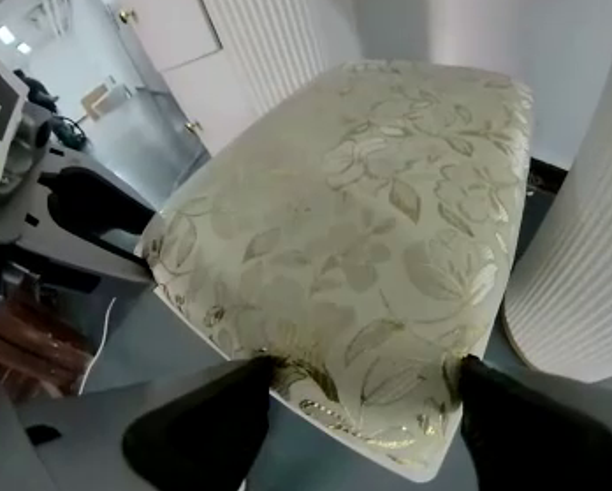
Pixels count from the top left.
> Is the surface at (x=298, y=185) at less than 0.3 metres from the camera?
yep
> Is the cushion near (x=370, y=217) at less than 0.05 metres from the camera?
nope
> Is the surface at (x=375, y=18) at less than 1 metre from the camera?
yep
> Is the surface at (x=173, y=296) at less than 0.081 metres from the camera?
nope
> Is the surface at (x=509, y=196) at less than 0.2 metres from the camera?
yep
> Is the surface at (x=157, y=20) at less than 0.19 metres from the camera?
nope
